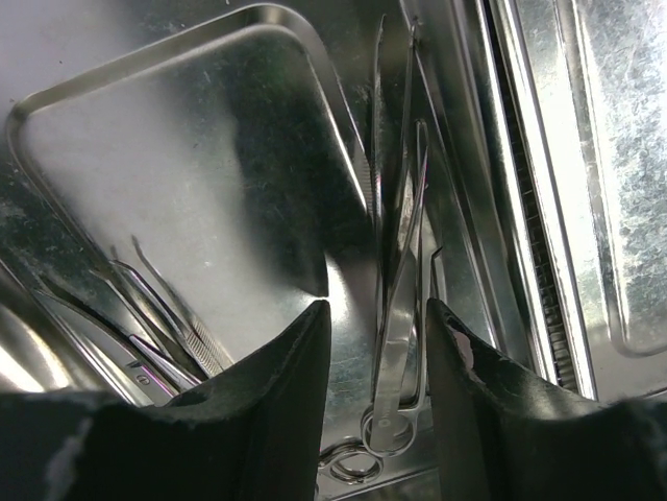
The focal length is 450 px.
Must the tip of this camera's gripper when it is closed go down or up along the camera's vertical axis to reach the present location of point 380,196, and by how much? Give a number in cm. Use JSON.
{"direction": "up", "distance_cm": 3.6}

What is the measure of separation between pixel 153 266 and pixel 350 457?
0.388 feet

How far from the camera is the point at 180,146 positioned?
0.459ft

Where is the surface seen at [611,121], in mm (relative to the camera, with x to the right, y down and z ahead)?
(87, -41, 133)

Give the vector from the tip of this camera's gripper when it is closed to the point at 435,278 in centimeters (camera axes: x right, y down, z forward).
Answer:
(2.2, -0.9, 0.8)

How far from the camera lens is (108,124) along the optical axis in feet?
0.450

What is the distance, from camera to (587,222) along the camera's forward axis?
0.148 metres

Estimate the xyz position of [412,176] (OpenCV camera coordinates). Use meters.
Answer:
(0.025, -0.023, 0.139)

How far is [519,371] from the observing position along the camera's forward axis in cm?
8.5

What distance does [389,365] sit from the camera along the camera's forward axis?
0.548 feet

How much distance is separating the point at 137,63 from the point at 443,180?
9.4 centimetres

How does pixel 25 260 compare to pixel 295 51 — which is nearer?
pixel 295 51

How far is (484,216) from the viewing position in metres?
0.145

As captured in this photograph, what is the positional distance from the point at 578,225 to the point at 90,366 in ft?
0.599

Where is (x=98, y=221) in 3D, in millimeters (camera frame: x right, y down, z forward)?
(-74, -9, 151)

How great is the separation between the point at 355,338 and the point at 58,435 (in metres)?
0.143

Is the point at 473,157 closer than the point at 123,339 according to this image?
Yes

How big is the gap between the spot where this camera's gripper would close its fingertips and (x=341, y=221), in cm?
3.1

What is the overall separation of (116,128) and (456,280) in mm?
119

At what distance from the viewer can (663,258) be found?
0.510ft

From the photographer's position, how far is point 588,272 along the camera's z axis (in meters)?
0.158

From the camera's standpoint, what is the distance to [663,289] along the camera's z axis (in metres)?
0.162

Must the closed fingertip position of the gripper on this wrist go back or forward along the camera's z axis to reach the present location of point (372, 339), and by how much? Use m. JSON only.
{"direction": "forward", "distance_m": 0.025}

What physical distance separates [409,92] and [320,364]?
0.266ft

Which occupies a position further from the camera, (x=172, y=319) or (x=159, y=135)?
(x=172, y=319)
